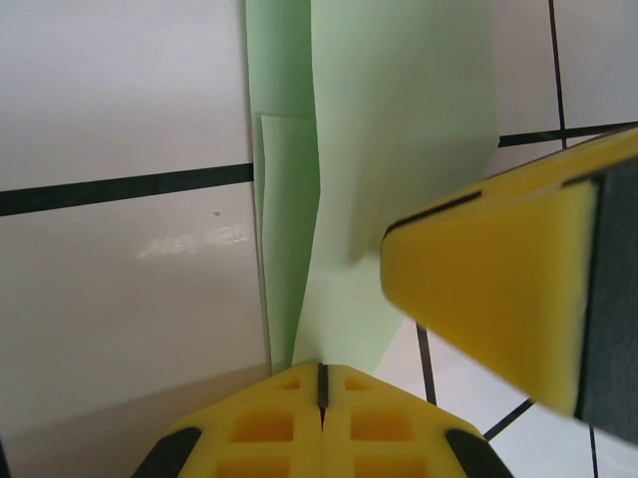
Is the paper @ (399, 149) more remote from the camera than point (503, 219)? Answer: Yes.
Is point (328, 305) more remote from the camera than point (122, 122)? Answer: Yes.
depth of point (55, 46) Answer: 6.7cm.
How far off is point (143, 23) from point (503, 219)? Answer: 7.5cm.
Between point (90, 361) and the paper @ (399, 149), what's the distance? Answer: 9.0cm.
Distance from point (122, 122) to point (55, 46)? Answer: 1.6cm.
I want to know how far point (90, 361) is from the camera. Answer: 7.1cm.
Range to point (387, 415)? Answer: 7.1cm.
